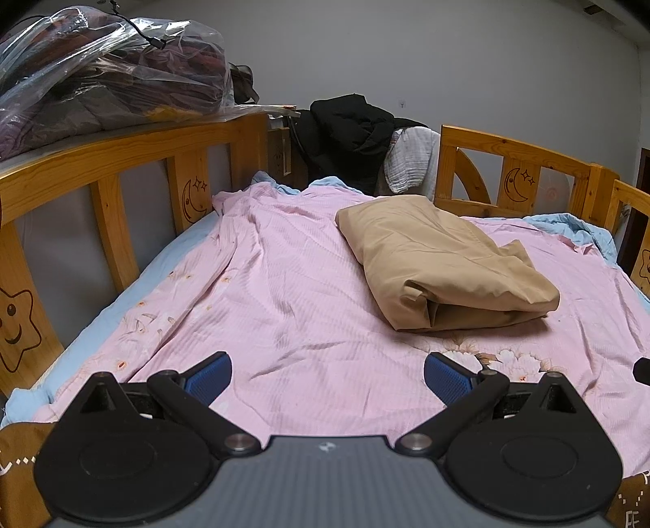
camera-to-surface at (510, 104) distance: 178.9cm
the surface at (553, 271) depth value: 50.3cm
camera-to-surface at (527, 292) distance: 32.1cm
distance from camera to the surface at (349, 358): 28.3cm
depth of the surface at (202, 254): 45.0cm
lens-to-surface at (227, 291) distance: 36.6cm
